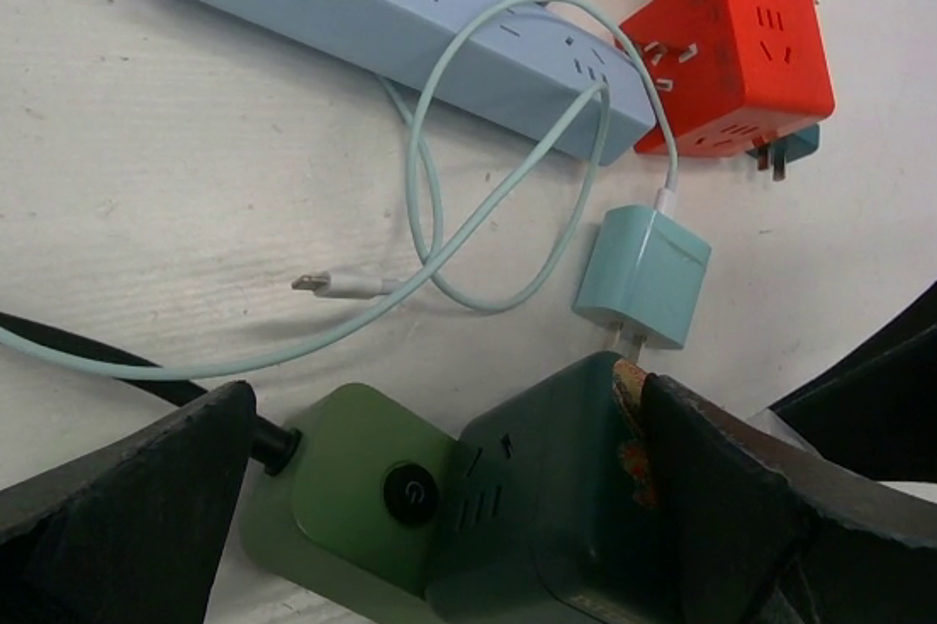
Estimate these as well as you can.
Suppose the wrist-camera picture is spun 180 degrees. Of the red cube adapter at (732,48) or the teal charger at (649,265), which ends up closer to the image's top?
the teal charger

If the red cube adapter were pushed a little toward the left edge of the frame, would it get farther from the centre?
no

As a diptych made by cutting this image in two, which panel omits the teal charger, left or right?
left

